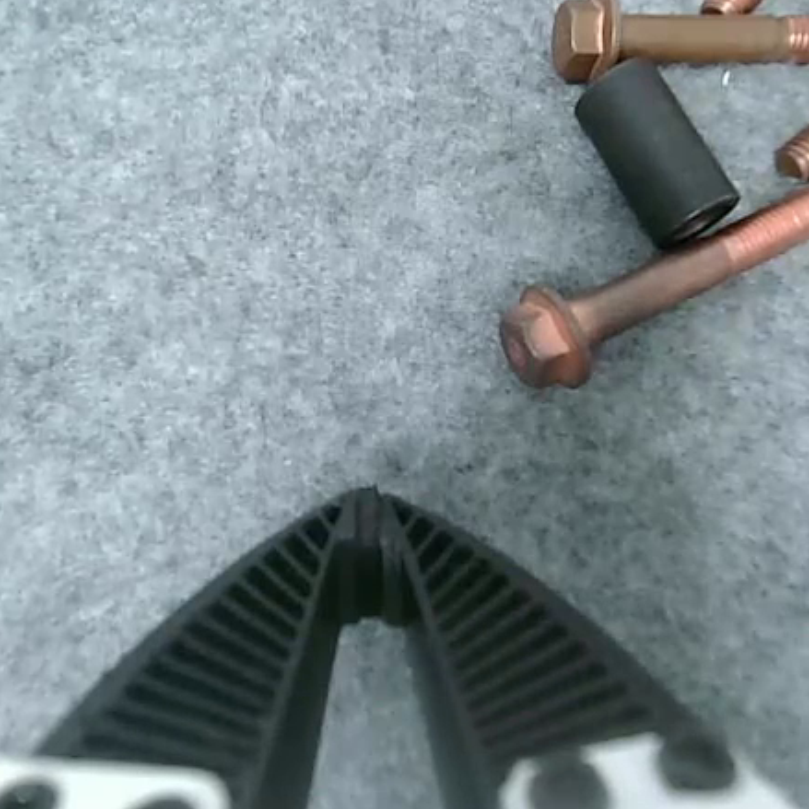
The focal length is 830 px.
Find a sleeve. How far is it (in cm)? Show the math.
Pixel: (658, 146)
Edges: (603, 77), (703, 231)
Apparent span = √((703 − 603)² + (231 − 77)²) = 184 px
Physical span ≈ 3.6 cm
Depth = focal length × physical span / apparent span = 830 × 3.6 / 184 = 16.2 cm
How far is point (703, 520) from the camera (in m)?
0.15
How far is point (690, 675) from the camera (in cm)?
14.8
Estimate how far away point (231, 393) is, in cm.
16.0
